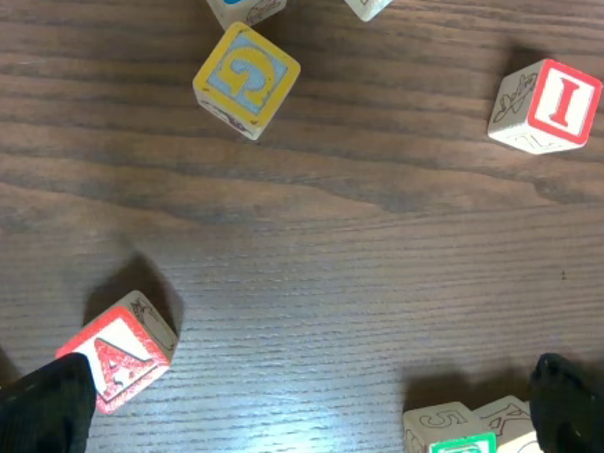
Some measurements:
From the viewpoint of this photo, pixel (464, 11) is 21 cm away.
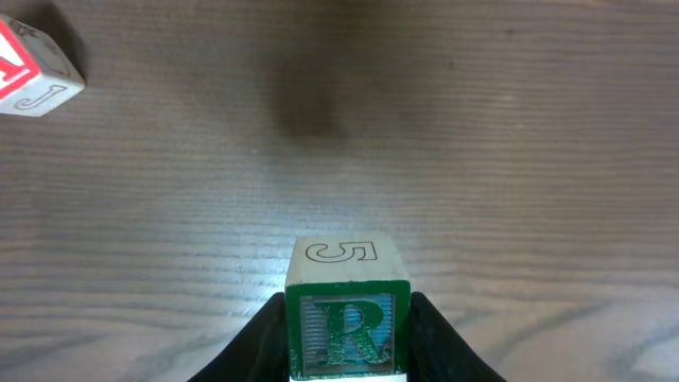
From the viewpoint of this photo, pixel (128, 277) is 18 cm away.
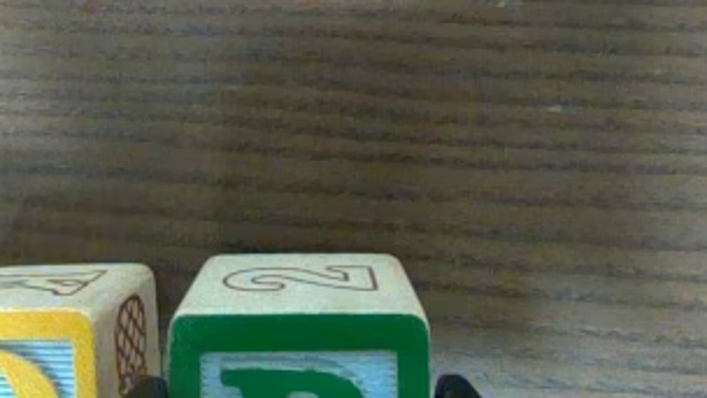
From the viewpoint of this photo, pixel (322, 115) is 12 cm away.
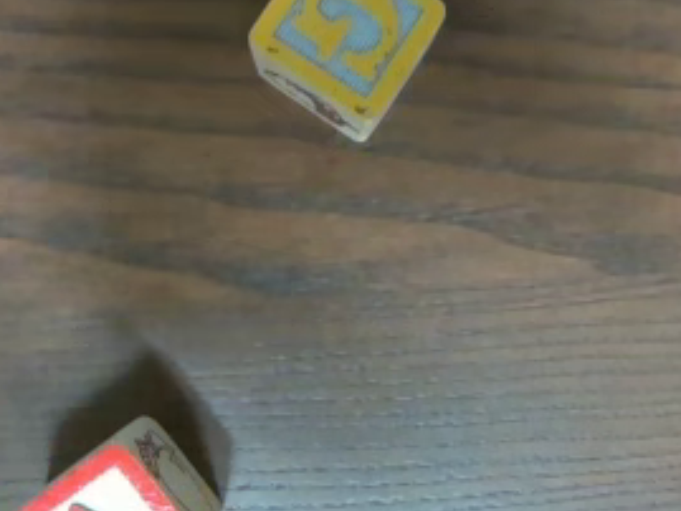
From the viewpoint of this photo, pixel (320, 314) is 20 cm away.
